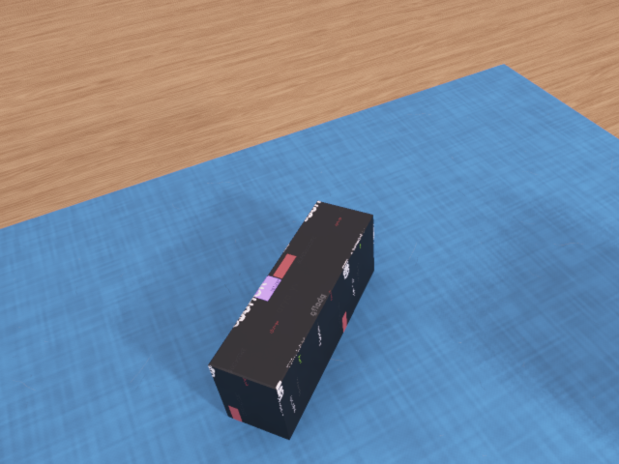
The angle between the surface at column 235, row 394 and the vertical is 0°.
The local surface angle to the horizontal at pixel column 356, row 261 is 90°.
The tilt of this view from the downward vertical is 46°.
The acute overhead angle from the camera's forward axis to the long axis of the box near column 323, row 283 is 30°.
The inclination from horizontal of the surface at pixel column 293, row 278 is 0°.
